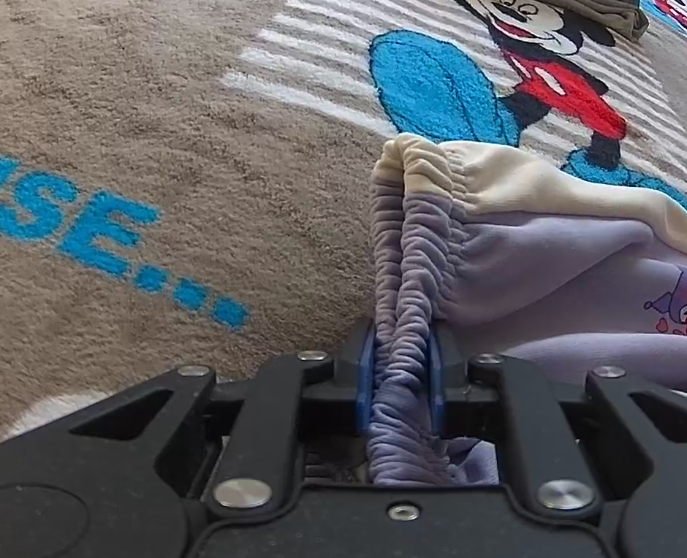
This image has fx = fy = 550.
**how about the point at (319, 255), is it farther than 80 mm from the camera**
Yes.

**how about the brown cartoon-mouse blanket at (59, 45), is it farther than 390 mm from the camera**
No.

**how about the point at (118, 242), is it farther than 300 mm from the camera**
No.

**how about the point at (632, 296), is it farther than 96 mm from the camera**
Yes.

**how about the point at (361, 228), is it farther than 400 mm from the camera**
No.

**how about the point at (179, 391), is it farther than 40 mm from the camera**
Yes.

